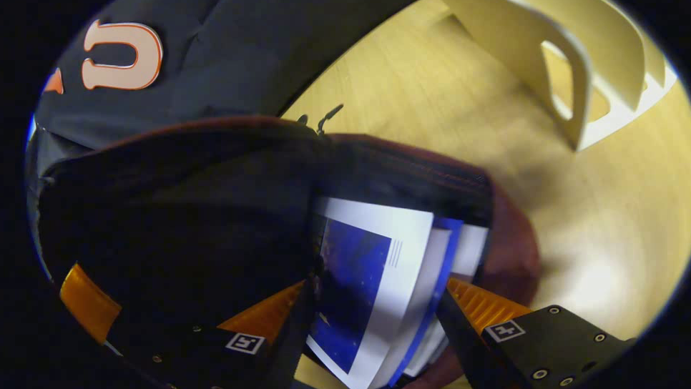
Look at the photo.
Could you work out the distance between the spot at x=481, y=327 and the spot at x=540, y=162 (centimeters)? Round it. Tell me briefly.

17 cm

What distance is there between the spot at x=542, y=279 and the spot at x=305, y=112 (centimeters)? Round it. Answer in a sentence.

The distance is about 51 cm.

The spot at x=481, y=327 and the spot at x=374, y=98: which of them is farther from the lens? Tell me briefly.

Looks like the spot at x=374, y=98.

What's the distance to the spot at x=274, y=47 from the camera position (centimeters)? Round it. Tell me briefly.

34 cm, roughly.

